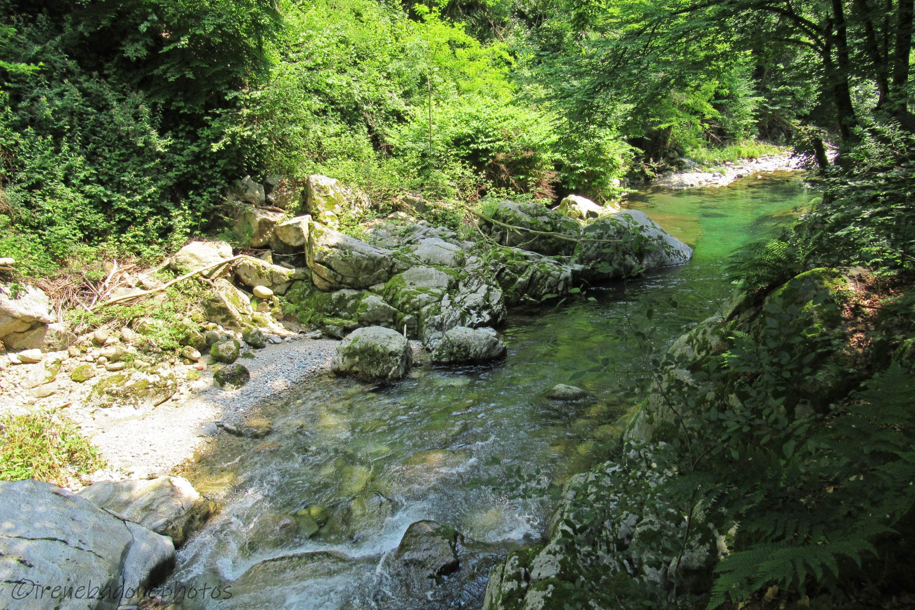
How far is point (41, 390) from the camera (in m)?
5.871
